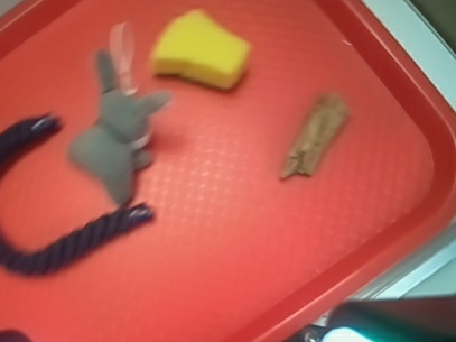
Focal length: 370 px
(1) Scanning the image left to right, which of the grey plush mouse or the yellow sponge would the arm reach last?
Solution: the yellow sponge
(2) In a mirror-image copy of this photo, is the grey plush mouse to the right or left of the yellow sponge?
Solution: right
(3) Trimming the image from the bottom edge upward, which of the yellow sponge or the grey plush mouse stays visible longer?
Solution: the yellow sponge
